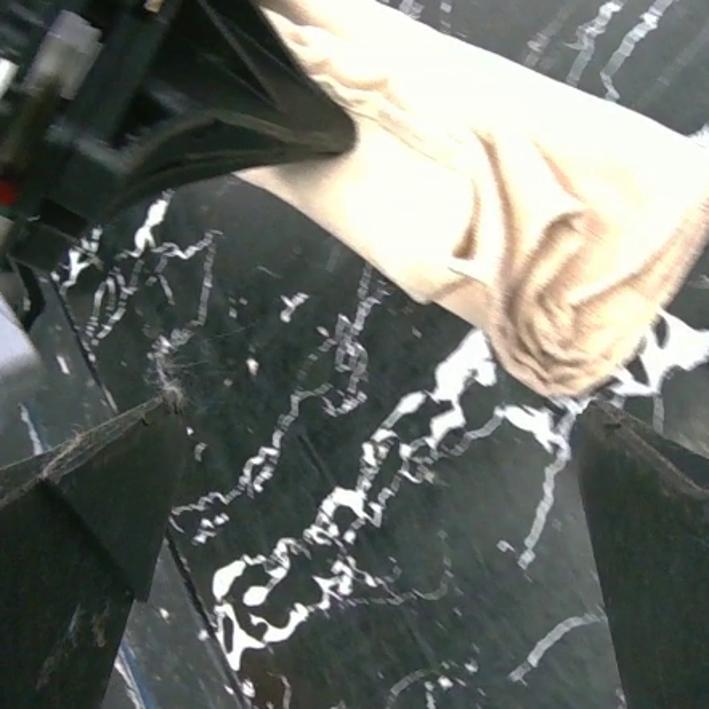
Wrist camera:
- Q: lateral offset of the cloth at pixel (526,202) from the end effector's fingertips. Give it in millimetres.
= right 43
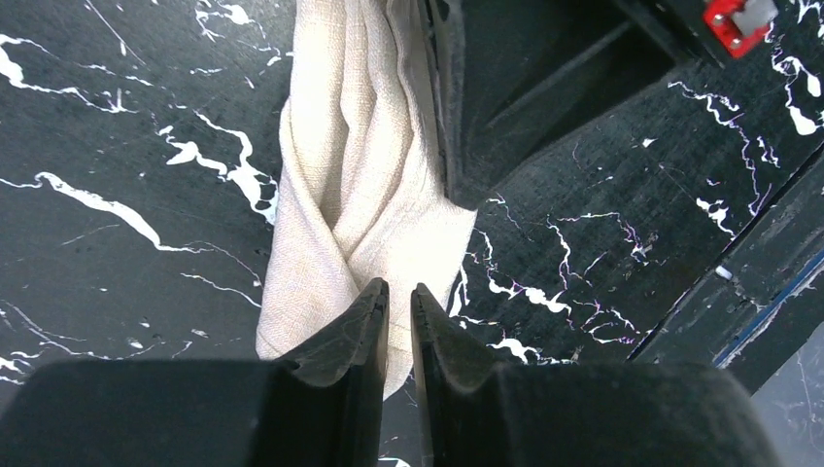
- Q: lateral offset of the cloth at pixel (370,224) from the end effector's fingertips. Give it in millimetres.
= left 10
